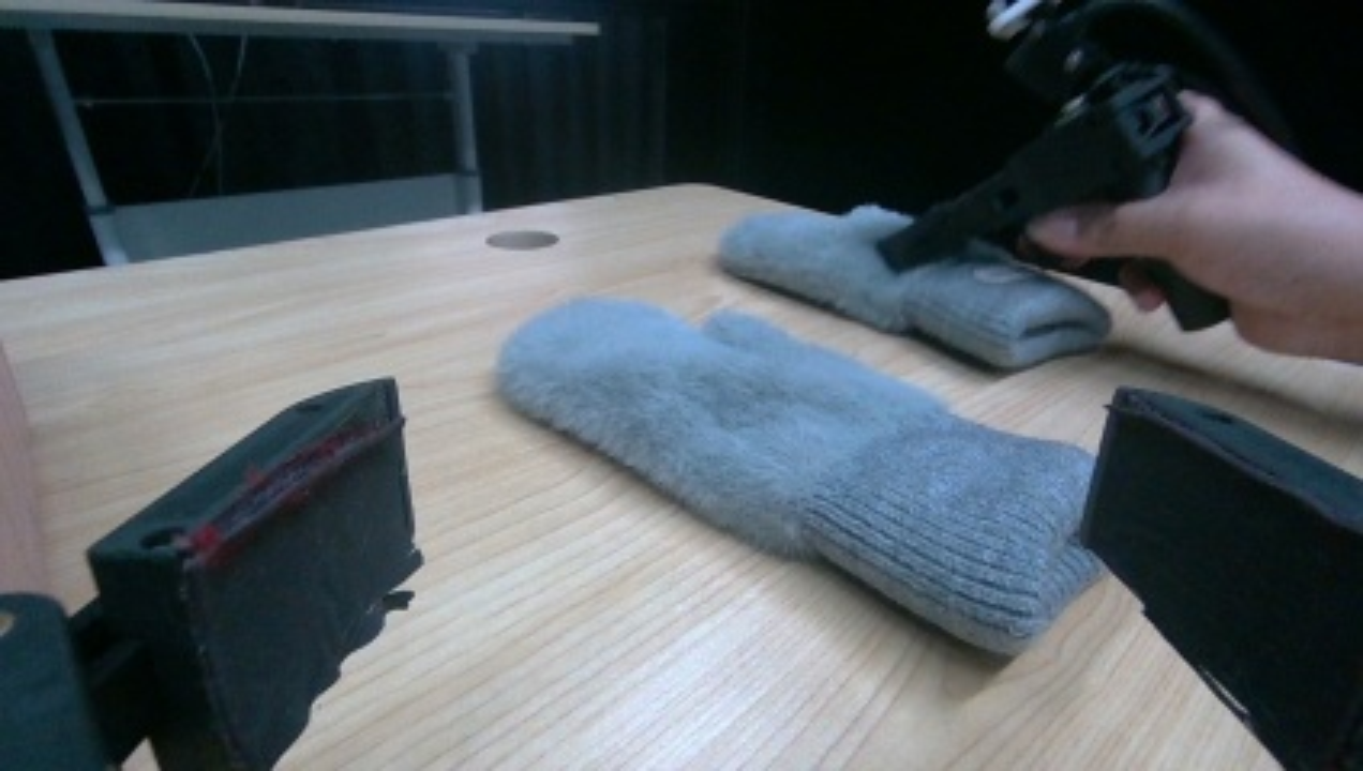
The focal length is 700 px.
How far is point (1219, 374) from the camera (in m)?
0.328
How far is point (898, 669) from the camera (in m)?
0.165
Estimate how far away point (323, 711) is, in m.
0.149
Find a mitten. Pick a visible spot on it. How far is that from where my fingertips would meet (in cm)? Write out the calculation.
Where the fingertips would meet: at (741, 432), depth ≈ 11.4 cm
Mitten: at (808, 451), depth ≈ 21.3 cm
Ahead = object depth - fingertip depth = 21.3 - 11.4 = 9.9 cm
Right of the fingertips ≈ 2.9 cm
Down from the fingertips ≈ 1.2 cm
Total distance = √(ahead² + right² + down²) = √(9.9² + 2.9² + 1.2²) = 10.4 cm
